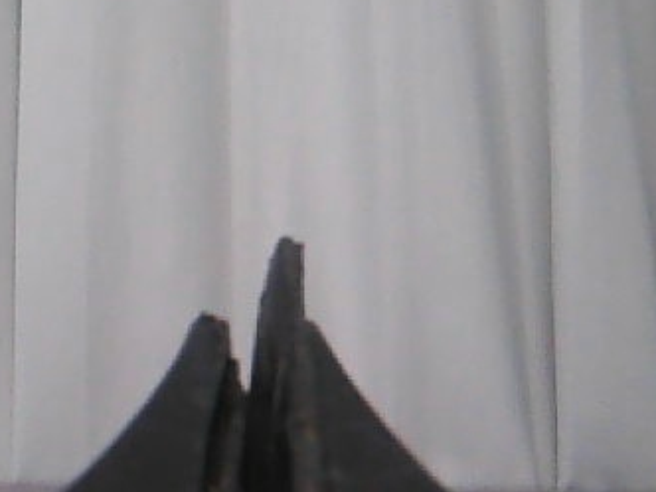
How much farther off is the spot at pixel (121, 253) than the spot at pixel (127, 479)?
699 mm
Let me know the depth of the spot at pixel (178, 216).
780 mm
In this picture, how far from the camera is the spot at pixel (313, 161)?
776 mm
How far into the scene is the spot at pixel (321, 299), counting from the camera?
793 mm
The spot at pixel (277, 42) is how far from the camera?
763 mm
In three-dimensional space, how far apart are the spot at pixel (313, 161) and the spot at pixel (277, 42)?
99 mm
